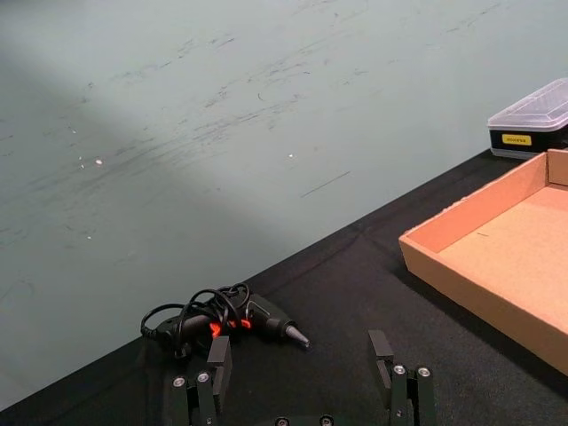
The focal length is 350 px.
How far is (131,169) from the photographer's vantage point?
2.022ft

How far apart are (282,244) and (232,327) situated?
0.424m

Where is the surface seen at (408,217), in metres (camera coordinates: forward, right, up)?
(0.425, 0.150, -0.012)

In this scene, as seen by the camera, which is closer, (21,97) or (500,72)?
(21,97)

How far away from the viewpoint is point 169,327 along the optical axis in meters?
0.323

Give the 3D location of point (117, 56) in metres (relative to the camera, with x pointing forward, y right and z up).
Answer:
(0.560, -0.271, 0.245)

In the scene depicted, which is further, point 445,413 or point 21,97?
point 21,97

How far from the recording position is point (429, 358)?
0.253 m

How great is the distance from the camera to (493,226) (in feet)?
1.152

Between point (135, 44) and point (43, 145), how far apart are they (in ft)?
0.730

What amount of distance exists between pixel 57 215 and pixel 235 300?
1.442 ft

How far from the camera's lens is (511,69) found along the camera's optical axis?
2.604 feet

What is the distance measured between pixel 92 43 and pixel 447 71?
684 mm

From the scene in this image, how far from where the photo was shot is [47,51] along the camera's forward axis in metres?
0.531

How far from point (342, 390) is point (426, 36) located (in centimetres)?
70.7

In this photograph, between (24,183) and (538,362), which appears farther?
(24,183)

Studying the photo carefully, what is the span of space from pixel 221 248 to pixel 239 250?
0.038m

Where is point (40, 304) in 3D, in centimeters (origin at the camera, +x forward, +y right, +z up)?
(63.6, -45.0, -17.9)

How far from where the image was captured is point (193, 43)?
0.587m

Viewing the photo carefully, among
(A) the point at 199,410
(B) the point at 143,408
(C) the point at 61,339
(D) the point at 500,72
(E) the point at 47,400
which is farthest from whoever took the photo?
(D) the point at 500,72

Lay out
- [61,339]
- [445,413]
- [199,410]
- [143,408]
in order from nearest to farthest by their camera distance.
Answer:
[199,410], [445,413], [143,408], [61,339]

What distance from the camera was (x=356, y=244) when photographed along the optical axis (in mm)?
415

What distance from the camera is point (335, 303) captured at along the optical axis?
341mm
